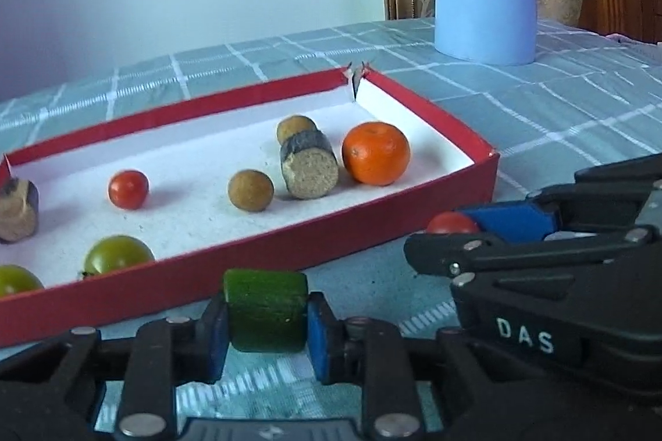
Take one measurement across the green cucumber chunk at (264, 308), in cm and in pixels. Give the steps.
Real size ≈ 2.9 cm
Opposite edges: (263, 352), (265, 270)
Size in pixels = √((265 - 263)² + (352 - 270)²) = 82 px
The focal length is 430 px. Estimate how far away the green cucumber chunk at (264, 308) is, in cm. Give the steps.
Depth = focal length × real size / size in pixels = 430 × 2.9 / 82 = 15.2 cm
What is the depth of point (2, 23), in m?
1.055
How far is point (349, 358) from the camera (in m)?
0.096
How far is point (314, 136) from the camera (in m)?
0.267
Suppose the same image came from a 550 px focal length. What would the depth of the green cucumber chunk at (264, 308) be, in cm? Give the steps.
Depth = focal length × real size / size in pixels = 550 × 2.9 / 82 = 19.5 cm
